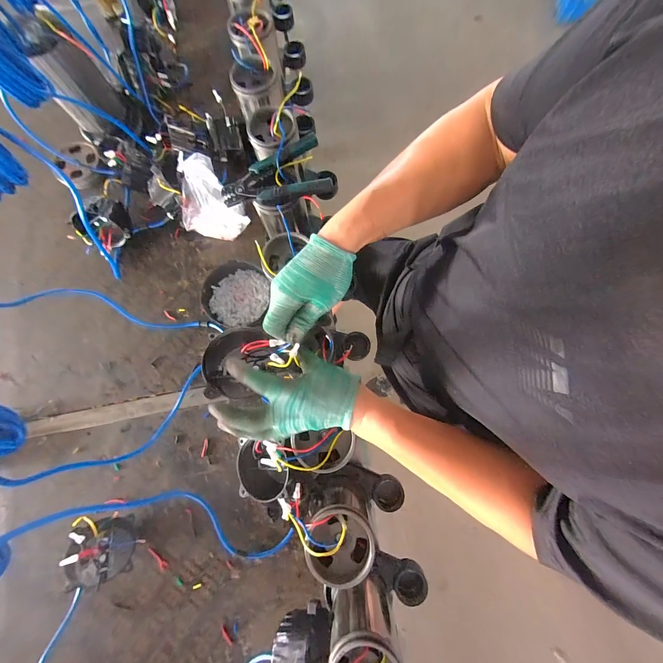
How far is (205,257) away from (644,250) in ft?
2.271

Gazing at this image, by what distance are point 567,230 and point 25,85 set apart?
671 millimetres

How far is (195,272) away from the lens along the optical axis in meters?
0.648

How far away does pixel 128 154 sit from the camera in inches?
24.52

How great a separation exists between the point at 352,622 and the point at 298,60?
47.57 inches

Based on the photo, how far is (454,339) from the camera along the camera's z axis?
31.2cm

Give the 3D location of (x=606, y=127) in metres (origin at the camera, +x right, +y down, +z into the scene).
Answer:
(0.163, -0.121, 0.169)

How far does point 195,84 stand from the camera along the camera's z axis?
2.410 feet

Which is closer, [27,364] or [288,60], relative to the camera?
[27,364]

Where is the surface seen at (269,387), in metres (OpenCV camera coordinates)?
(-0.068, 0.062, 0.315)

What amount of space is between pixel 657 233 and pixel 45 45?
3.106 ft

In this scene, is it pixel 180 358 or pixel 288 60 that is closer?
pixel 180 358

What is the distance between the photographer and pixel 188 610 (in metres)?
0.512

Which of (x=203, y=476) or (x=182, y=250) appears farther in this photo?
(x=182, y=250)

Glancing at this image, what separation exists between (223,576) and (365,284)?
685 millimetres

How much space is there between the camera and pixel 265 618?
503 mm

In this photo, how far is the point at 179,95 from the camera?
738 millimetres

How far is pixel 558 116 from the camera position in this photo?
203mm

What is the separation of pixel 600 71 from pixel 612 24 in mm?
51

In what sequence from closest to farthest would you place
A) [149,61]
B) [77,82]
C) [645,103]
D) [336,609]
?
[645,103] → [336,609] → [77,82] → [149,61]

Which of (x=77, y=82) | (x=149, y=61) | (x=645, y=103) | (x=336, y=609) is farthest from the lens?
(x=149, y=61)

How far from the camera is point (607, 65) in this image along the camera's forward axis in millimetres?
176

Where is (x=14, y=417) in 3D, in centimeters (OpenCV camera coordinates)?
(-33.5, 9.1, 30.1)
